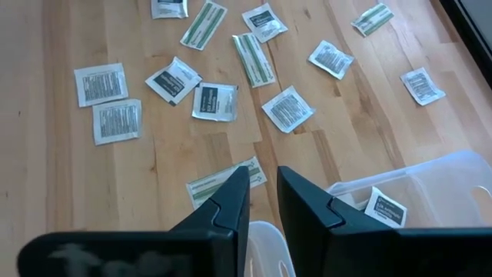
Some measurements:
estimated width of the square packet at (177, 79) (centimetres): 5.5
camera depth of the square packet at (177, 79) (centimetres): 32.8
